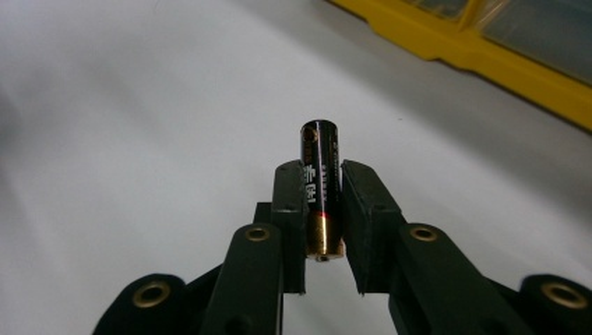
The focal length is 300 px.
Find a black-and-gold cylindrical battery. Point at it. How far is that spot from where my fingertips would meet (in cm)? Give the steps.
Where the fingertips would meet: at (319, 185), depth ≈ 11.2 cm
Black-and-gold cylindrical battery: at (319, 130), depth ≈ 9.1 cm
Ahead = object depth - fingertip depth = 9.1 - 11.2 = -2.1 cm
Right of the fingertips ≈ -0.2 cm
Down from the fingertips ≈ -1.8 cm
Total distance = √(ahead² + right² + down²) = √((-2.1)² + (-0.2)² + (-1.8)²) = 2.8 cm
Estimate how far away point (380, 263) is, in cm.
7.5
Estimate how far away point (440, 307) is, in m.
0.050
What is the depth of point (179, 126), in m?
0.204
